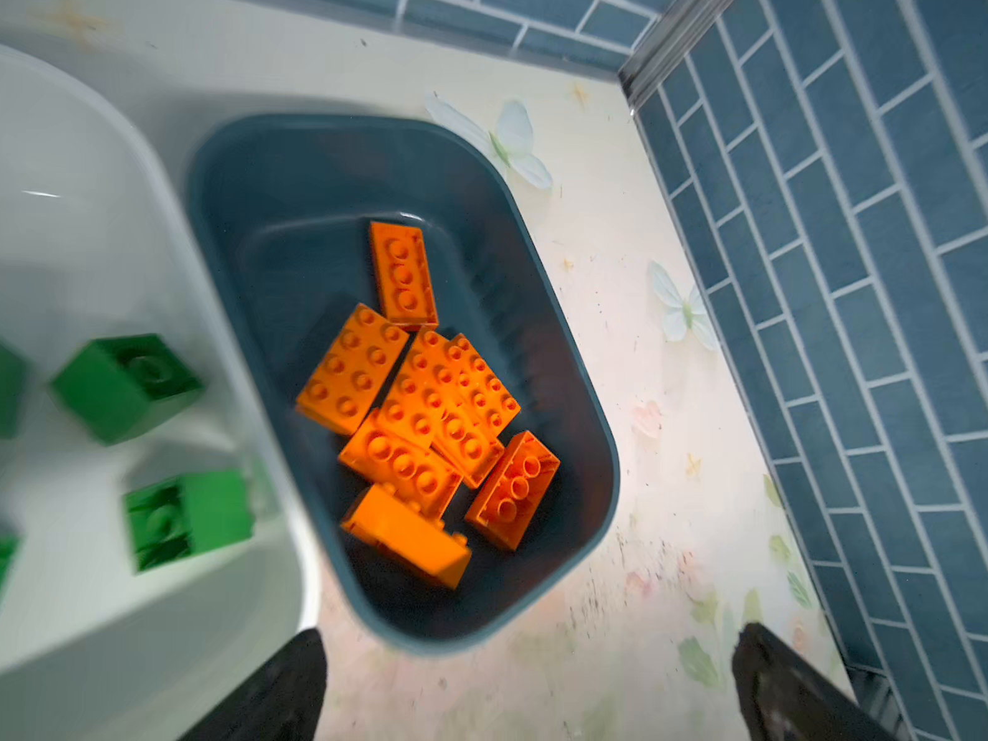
When the dark teal container at pixel (292, 182) is dragged toward the photo's centre, which side of it leads, left or right?

right

Starting at the middle of the photo, does the path to the dark teal container at pixel (292, 182) head towards or away from the right border?

away from

Rotate the picture 90 degrees anticlockwise: which edge, bottom or top, is the green lego at pixel (122, 384) now closer to?

bottom

